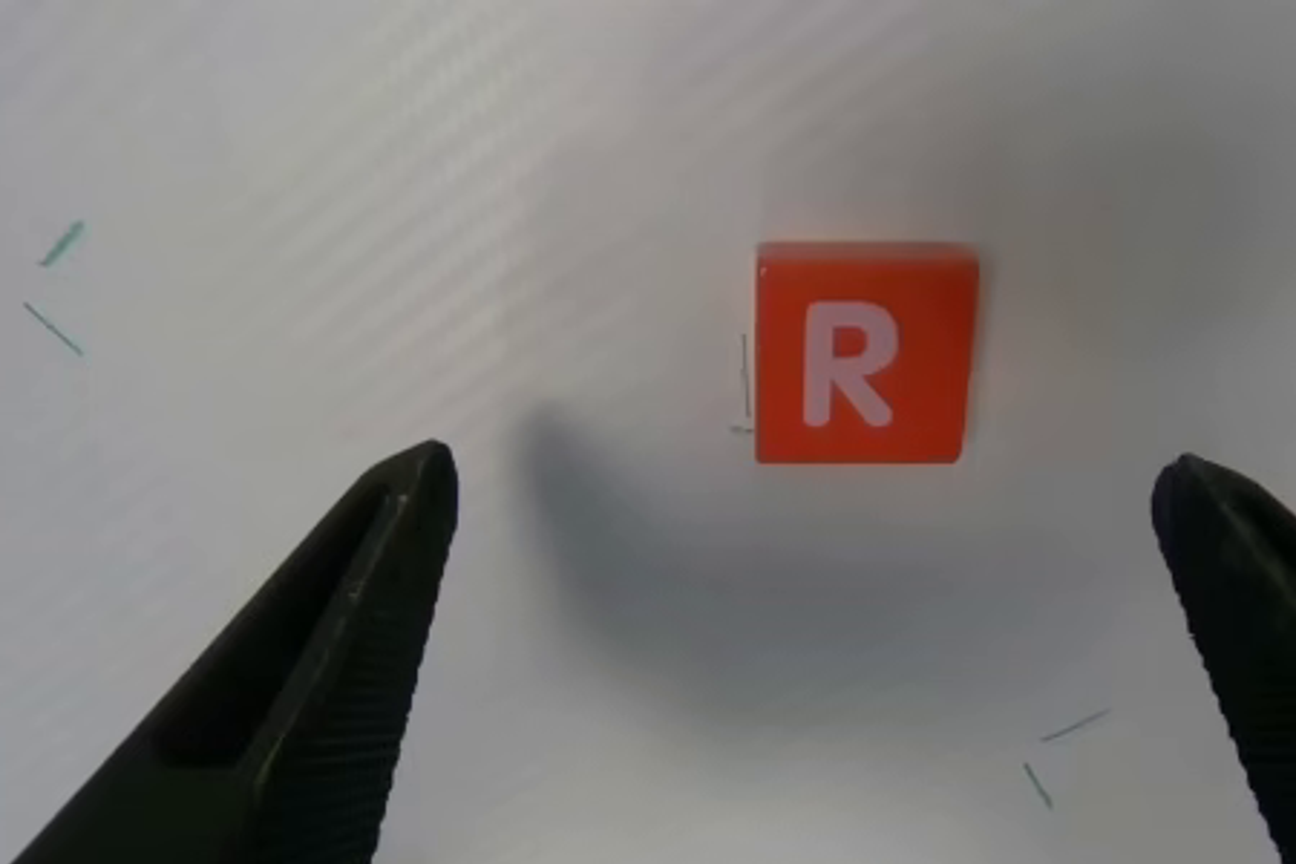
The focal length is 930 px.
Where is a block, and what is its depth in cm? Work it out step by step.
Position in the image: (868, 306)
Opposite edges: (755, 352), (971, 352)
Size in the image = 971 - 755 = 216 px
Physical size: about 2.9 cm
Depth = focal length * physical size / size in the image = 930 * 2.9 / 216 = 12.5 cm
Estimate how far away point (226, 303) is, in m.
0.141
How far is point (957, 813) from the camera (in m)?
0.180
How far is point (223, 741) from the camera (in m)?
0.080
